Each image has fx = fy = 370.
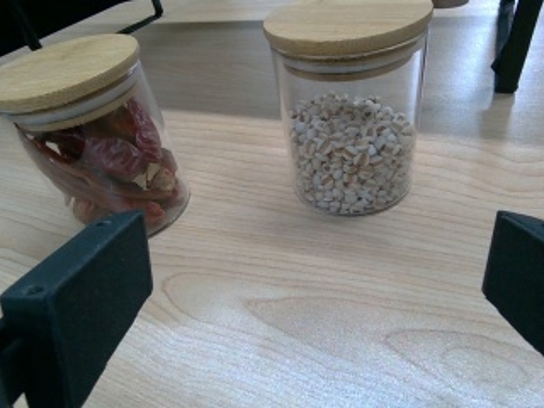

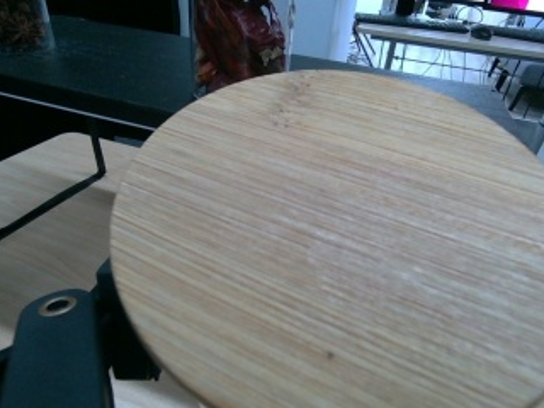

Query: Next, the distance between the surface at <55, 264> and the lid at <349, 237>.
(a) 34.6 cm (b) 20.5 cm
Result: (a)
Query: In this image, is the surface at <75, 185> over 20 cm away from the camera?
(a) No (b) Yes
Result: (b)
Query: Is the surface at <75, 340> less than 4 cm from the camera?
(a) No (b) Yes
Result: (a)
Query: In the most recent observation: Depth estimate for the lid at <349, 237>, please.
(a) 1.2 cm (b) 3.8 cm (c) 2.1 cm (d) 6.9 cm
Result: (d)
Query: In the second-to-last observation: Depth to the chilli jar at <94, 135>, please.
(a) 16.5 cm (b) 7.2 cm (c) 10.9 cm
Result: (a)
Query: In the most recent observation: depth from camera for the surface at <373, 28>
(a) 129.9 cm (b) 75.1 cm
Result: (a)
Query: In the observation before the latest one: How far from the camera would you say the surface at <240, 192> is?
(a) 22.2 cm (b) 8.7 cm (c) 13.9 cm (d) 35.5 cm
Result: (a)
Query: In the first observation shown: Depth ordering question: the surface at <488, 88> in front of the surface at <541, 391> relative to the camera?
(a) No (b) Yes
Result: (a)
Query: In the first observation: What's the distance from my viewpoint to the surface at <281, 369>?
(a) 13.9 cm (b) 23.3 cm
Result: (a)
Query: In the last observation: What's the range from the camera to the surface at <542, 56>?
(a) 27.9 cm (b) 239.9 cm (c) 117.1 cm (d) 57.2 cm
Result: (c)
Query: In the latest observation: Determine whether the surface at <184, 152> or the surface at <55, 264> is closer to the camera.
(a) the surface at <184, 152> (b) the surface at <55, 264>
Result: (a)
